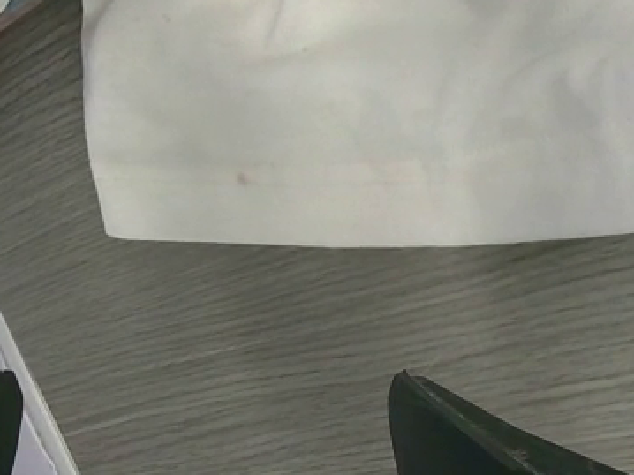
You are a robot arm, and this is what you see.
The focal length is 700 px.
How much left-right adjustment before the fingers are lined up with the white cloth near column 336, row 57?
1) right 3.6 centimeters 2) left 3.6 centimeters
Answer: 1)
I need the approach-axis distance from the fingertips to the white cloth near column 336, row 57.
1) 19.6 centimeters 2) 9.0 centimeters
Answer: 2)
